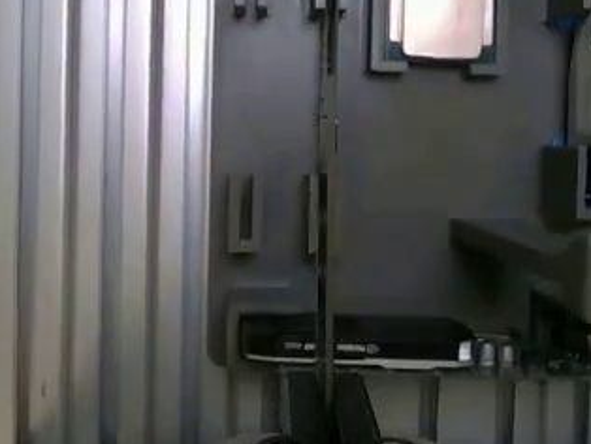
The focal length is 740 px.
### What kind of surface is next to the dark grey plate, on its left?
A ridged, silvery metal surface is to the left of the dark grey plate.

### need distance the grey holder located at (285, 85) to the square processor located at (437, 14)
(in inches)
3.1 inches.

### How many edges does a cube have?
12 edges

### Tell me the distance between the camera and the spot located at (322, 140). (in inches)
13.8 inches.

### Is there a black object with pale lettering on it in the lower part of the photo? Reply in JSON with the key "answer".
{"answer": "yes"}

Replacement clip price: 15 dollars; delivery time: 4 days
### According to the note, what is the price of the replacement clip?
15 dollars

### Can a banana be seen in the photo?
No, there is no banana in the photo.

